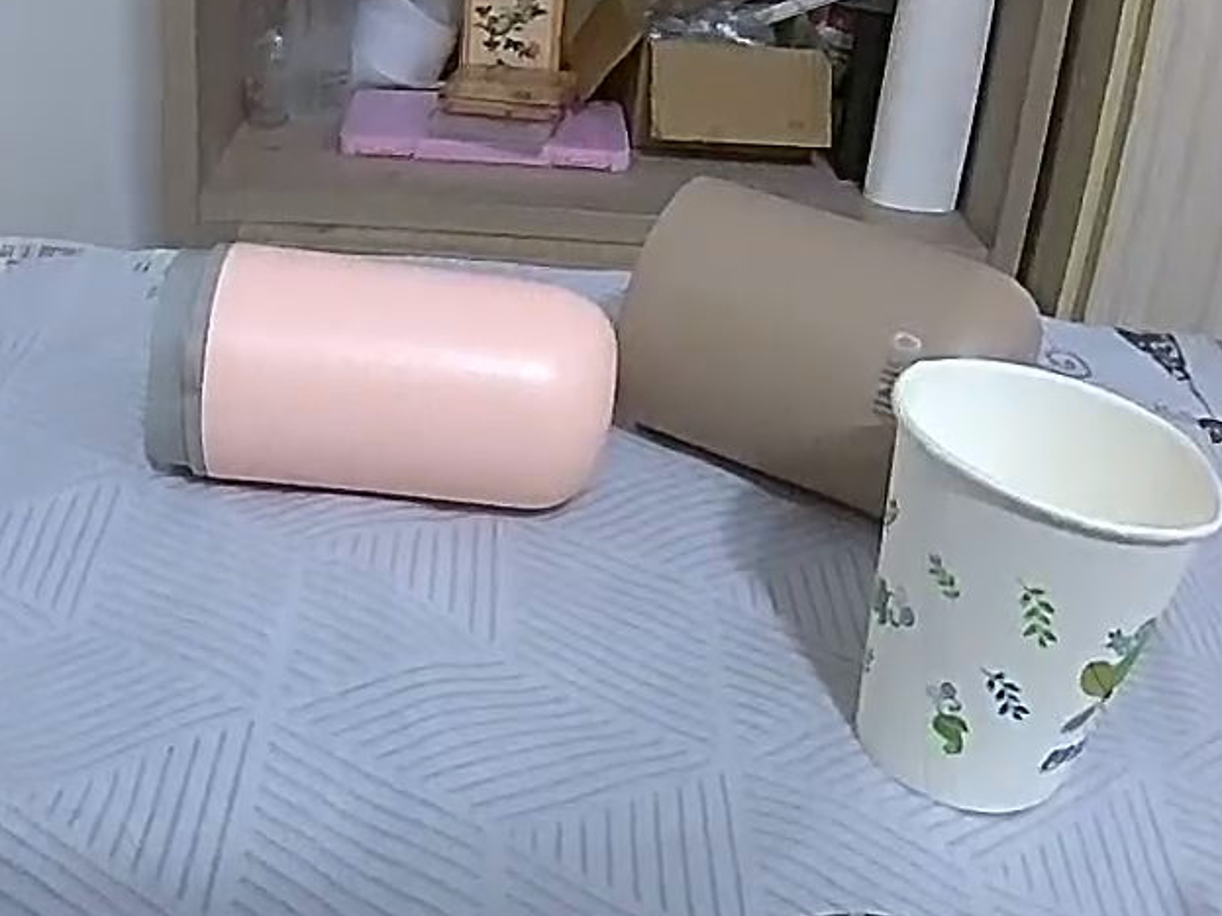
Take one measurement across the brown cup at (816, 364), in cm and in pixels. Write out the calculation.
Physical size ≈ 7.9 cm
Edge pixels: (772, 485), (871, 214)
Size in the image = √((871 - 772)² + (485 - 214)²) = 289 px
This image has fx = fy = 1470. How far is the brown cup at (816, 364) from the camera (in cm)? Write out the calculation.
Depth = focal length · physical size / size in the image = 1470 · 7.9 / 289 = 40.2 cm
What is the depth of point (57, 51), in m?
1.076
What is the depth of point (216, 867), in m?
0.276
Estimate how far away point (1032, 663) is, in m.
0.277
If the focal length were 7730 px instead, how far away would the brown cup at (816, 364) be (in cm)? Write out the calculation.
Depth = focal length · physical size / size in the image = 7730 · 7.9 / 289 = 211.3 cm
